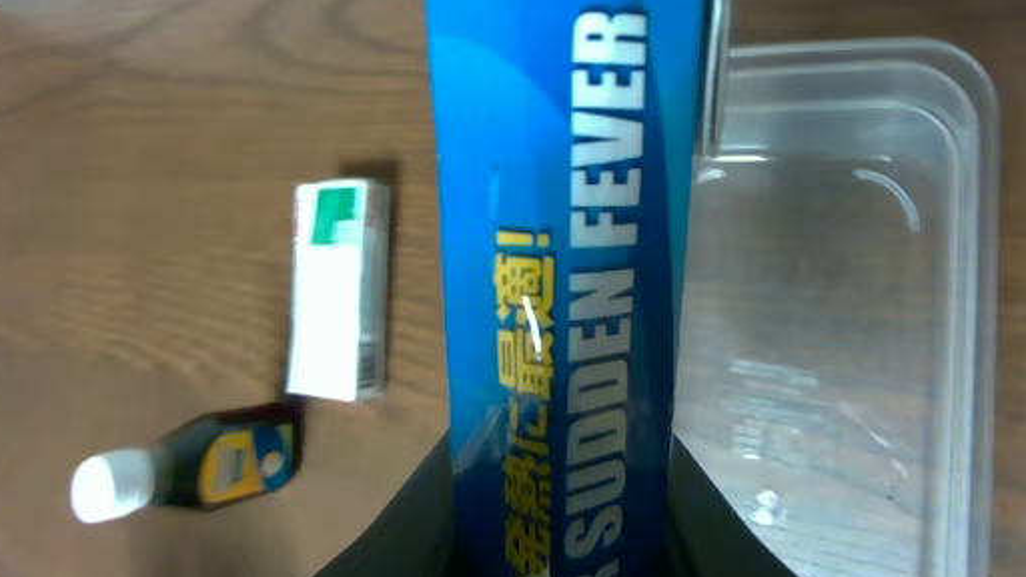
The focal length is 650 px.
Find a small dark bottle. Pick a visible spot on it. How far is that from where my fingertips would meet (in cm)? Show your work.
Where the fingertips would meet: pixel (555, 462), depth ~ 9.5 cm
Small dark bottle: pixel (227, 457), depth ~ 35.0 cm
Ahead = object depth - fingertip depth = 35.0 - 9.5 = 25.5 cm
Right of the fingertips ~ -17.8 cm
Down from the fingertips ~ 9.2 cm
Total distance = sqrt(ahead**2 + right**2 + down**2) = sqrt(25.5**2 + (-17.8)**2 + 9.2**2) = 32.4 cm
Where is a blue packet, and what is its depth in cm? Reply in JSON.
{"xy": [538, 175], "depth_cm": 5.5}
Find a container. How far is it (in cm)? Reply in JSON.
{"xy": [836, 389], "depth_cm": 25.9}
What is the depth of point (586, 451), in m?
0.061
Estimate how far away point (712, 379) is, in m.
0.282
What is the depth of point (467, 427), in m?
0.063
